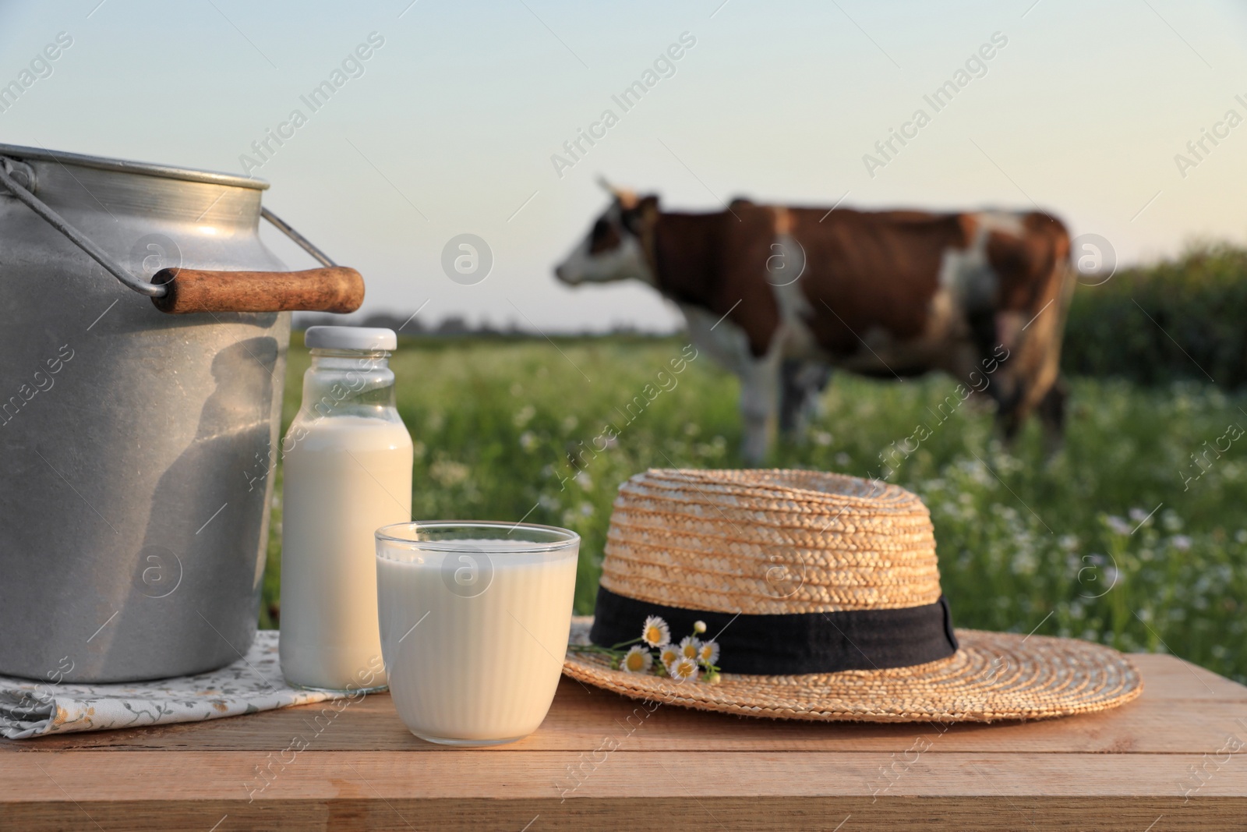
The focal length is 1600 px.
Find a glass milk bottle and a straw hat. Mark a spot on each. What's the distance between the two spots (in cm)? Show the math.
Glass milk bottle: pixel (340, 509), depth ≈ 82.1 cm
Straw hat: pixel (814, 609), depth ≈ 84.6 cm
Difference in the image plane ≈ 25.2 cm
Depth difference = 84.6 - 82.1 = 2.5 cm
Straight-line distance = √(difference in the image plane² + depth difference²) = √(25.2² + 2.5²) = 25.3 cm
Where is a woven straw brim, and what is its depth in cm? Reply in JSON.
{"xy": [902, 692], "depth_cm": 84.1}
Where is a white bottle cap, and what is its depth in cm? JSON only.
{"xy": [349, 338], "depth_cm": 81.1}
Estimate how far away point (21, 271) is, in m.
0.804
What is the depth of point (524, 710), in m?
0.779
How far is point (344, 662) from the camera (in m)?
0.834
